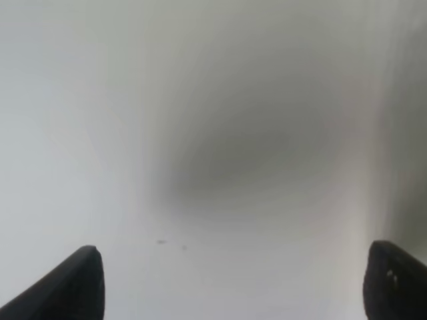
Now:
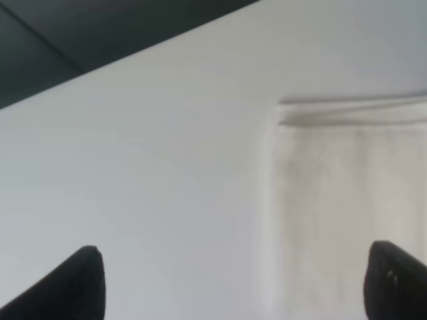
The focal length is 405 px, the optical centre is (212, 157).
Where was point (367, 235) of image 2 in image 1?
out of view
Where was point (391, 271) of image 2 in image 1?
on the gripper
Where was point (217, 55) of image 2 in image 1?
out of view
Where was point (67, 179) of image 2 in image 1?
out of view
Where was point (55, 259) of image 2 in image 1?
out of view
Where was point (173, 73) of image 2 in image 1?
out of view
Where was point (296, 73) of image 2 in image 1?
out of view
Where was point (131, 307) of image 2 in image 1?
out of view
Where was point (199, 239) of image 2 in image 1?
[109, 227]
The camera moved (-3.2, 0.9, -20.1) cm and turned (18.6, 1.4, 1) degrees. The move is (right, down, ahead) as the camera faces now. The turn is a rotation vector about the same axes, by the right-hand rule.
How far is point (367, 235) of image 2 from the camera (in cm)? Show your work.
Same point in image 1: out of view, so can't triangulate
Estimated depth ~ 33.2 cm
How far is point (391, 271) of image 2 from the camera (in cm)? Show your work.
Same point in image 1: it moves with the camera, so can't triangulate
Estimated depth ~ 9.6 cm
